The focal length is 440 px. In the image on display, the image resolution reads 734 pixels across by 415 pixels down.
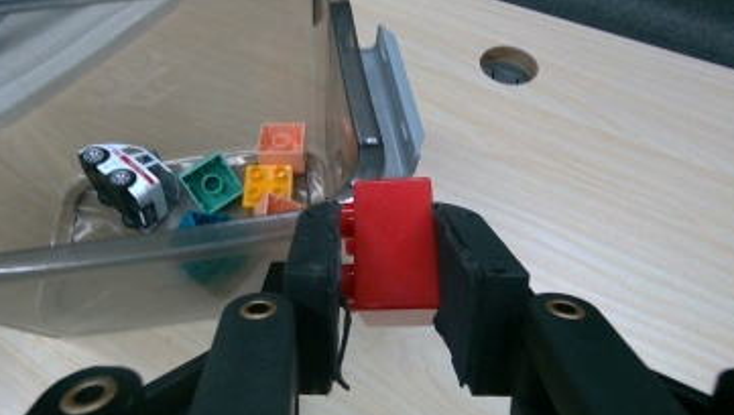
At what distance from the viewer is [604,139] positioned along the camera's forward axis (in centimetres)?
34.7

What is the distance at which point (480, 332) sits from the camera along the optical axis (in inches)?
3.03

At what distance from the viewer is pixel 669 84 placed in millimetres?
380

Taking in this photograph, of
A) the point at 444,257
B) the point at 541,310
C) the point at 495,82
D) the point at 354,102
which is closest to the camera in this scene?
the point at 541,310

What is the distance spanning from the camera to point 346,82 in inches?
7.73

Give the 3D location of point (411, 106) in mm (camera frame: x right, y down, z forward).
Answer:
(20, -47, 206)

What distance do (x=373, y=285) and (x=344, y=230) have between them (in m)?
0.02

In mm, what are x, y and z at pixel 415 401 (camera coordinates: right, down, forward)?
(27, 108, 246)

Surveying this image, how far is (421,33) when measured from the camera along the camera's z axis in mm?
410

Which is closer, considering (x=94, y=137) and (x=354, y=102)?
(x=354, y=102)

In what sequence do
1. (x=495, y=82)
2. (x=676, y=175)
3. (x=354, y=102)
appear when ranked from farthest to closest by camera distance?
(x=495, y=82)
(x=676, y=175)
(x=354, y=102)

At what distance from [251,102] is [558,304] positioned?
10.55 inches

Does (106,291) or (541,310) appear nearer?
(541,310)

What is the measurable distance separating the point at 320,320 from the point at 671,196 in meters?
0.33

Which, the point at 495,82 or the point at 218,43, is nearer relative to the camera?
the point at 218,43

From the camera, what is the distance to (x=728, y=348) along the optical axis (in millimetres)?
265

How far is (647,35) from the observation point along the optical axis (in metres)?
1.38

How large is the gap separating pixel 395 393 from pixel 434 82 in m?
0.25

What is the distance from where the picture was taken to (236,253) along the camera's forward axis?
0.16 metres

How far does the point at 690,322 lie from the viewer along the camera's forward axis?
273 millimetres

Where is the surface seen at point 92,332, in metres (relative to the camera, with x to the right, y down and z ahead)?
(-0.165, 0.075, 0.256)

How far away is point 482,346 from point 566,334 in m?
0.02

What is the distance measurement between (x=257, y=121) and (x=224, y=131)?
26mm
